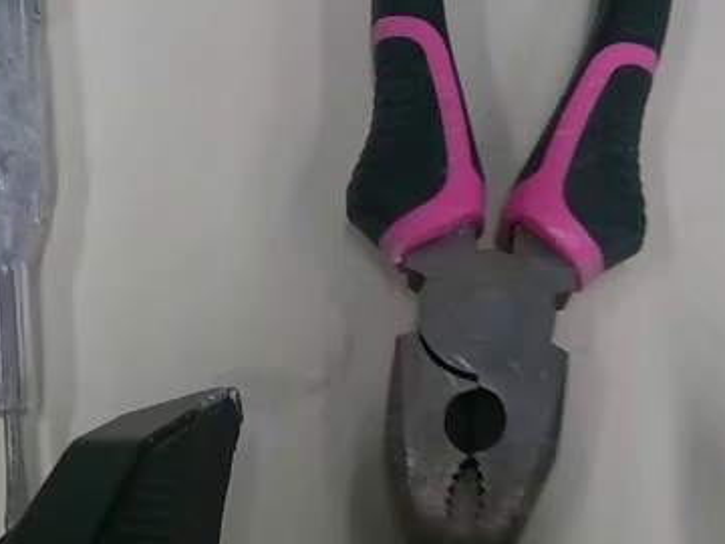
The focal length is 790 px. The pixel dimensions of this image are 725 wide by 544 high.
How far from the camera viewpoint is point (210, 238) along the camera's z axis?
0.14 m

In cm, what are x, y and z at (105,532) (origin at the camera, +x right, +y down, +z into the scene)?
(-2.0, 2.1, 6.4)

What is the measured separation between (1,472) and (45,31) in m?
0.08

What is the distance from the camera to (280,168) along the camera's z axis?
0.15 meters

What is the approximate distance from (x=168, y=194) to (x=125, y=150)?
0.01m

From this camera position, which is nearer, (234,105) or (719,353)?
(719,353)

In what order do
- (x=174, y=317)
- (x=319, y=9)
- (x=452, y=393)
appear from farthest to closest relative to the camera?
(x=319, y=9), (x=174, y=317), (x=452, y=393)

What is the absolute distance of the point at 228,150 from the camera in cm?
15.0

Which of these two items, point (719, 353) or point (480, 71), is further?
point (480, 71)

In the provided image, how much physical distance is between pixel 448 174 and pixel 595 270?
0.03m

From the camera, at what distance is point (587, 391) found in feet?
0.41

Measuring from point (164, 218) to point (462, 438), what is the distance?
0.221ft

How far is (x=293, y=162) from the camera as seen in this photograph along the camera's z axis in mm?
149

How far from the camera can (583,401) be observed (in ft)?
0.41

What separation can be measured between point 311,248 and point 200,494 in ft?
0.20

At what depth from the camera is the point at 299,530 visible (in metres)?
0.12

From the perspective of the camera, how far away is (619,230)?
125 mm

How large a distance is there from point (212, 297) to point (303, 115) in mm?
39

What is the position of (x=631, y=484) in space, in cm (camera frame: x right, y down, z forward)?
(4.2, 3.3, 11.9)

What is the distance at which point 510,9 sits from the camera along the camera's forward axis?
157 mm

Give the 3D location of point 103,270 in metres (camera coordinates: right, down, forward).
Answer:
(-0.044, 0.000, 0.140)

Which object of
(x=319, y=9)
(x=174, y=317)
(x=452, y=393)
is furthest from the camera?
(x=319, y=9)
